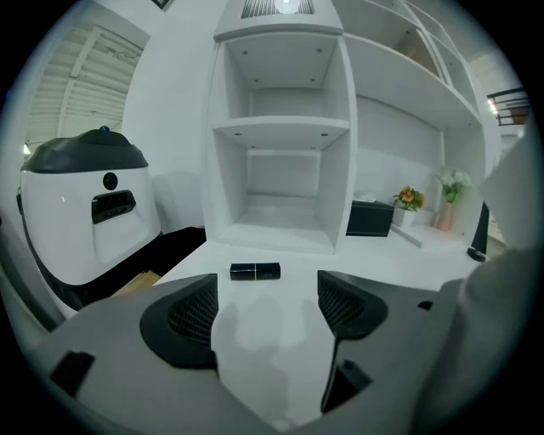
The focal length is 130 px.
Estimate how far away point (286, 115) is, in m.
0.379
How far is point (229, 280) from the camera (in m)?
0.167
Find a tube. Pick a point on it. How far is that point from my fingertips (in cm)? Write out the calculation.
Where the fingertips would meet: at (278, 272), depth ~ 11.0 cm
Tube: at (256, 271), depth ~ 16.9 cm
Forward = object depth - fingertip depth = 16.9 - 11.0 = 5.9 cm
Right of the fingertips ~ -2.7 cm
Down from the fingertips ~ 2.7 cm
Total distance = sqrt(forward**2 + right**2 + down**2) = sqrt(5.9**2 + (-2.7)**2 + 2.7**2) = 7.0 cm
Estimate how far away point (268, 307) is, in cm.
12.8
